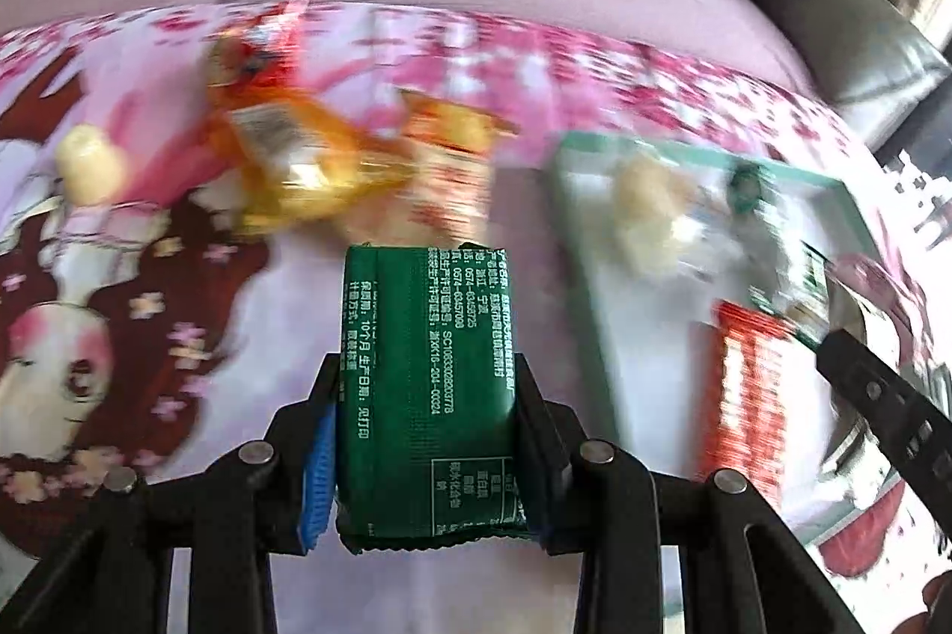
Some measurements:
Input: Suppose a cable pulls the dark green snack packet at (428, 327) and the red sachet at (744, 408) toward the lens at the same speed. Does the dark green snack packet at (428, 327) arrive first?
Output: yes
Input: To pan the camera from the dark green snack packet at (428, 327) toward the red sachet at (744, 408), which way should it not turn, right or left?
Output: left
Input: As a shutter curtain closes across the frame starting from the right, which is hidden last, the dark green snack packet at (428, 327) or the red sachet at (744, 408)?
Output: the dark green snack packet
